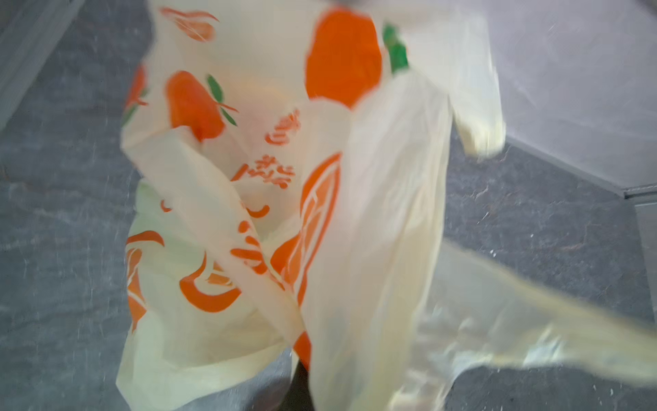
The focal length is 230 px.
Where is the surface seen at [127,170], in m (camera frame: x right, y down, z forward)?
(-0.215, -0.026, 0.245)

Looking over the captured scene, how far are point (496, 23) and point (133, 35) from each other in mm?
454

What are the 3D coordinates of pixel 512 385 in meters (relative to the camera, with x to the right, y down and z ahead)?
(0.280, 0.268, 0.348)

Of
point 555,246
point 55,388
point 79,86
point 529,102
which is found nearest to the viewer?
point 55,388

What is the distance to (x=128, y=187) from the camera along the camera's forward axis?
24.2 centimetres

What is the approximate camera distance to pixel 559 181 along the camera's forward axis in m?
0.488

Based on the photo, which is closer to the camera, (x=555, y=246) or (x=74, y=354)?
(x=74, y=354)

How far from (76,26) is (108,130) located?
121mm

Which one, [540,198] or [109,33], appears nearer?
[109,33]

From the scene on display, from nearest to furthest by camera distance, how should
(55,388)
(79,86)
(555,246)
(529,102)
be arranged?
(55,388)
(79,86)
(529,102)
(555,246)

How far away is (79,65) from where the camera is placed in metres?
0.250

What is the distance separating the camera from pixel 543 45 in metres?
0.313

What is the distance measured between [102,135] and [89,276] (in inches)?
5.33

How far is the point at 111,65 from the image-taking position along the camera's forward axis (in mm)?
260

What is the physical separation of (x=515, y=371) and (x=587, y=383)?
172 mm

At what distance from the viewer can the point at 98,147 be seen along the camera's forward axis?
240 millimetres

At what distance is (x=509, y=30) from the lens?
303 mm

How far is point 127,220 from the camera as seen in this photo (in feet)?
0.776

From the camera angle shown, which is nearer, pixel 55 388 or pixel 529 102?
pixel 55 388

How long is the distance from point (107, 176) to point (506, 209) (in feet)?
1.920

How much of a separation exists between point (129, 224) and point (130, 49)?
192mm

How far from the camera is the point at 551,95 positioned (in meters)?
0.379

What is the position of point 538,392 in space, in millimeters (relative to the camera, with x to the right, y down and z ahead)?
(332, 290, 362)
